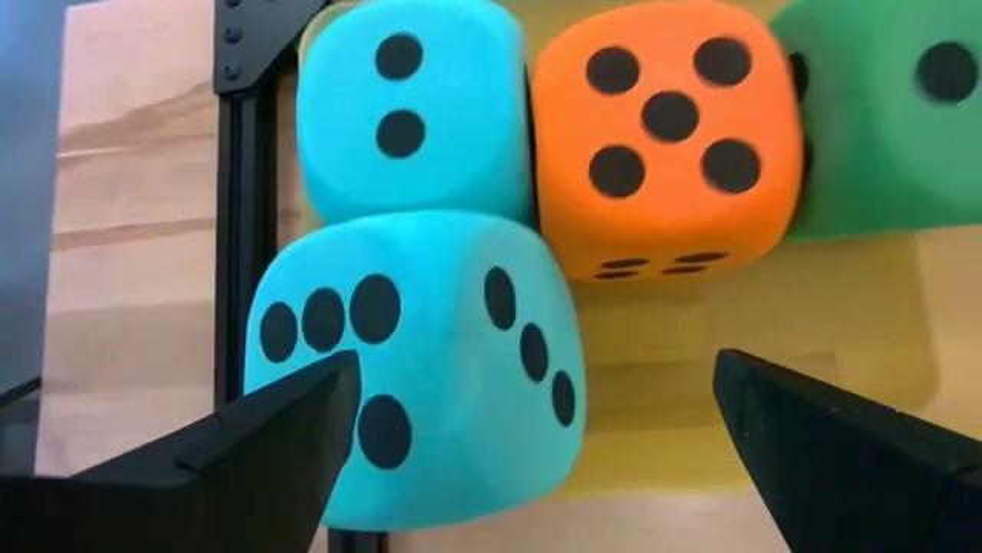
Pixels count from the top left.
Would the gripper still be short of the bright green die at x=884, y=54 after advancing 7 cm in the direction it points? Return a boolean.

false

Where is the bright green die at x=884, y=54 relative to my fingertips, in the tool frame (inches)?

right by 3.8 in / up by 2.7 in / forward by 2.0 in

